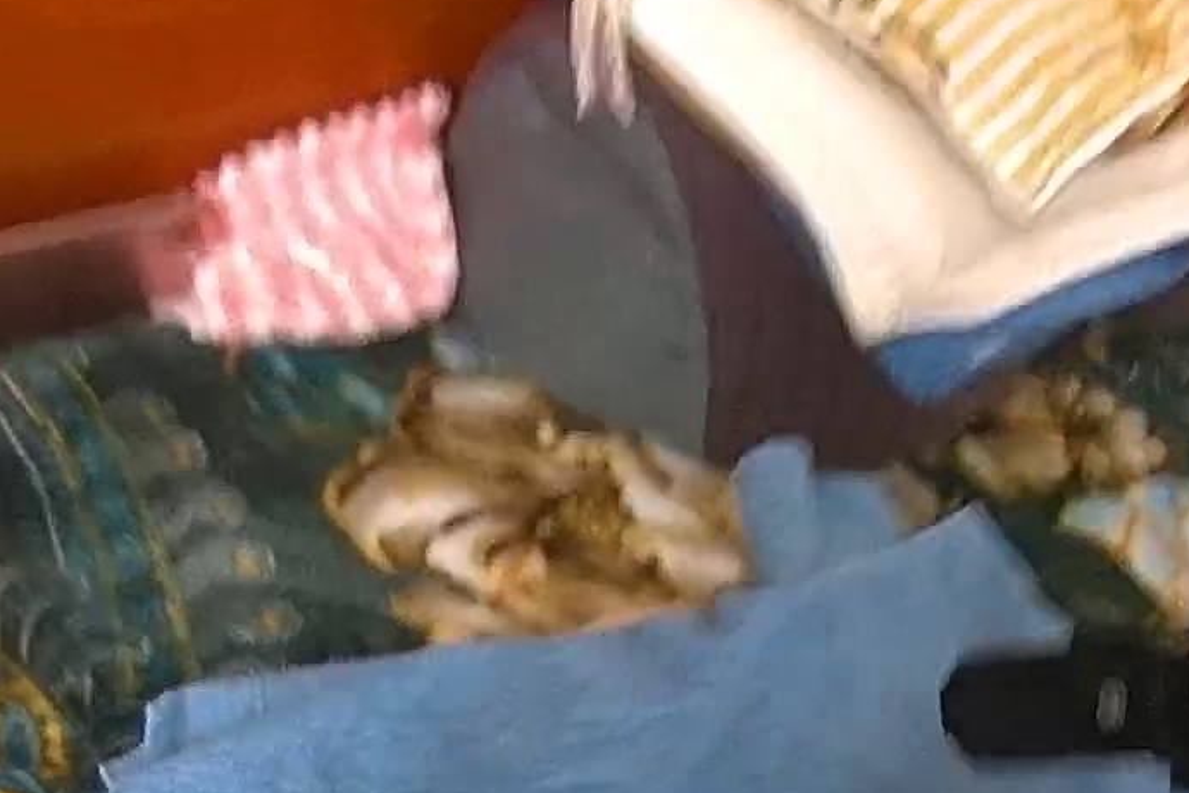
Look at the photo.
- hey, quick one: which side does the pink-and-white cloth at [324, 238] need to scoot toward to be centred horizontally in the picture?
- Right.
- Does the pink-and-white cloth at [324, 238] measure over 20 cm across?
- No.
